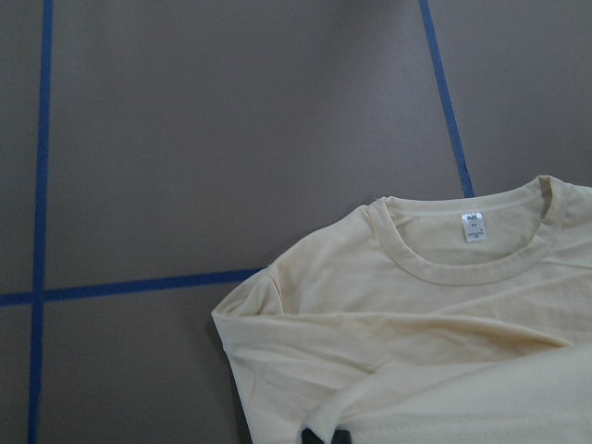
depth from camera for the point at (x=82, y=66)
16.9 in
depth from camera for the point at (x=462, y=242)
15.9 in
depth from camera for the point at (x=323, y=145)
16.7 in
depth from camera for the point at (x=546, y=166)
17.0 in
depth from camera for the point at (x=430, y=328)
15.0 in
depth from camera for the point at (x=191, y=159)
16.2 in
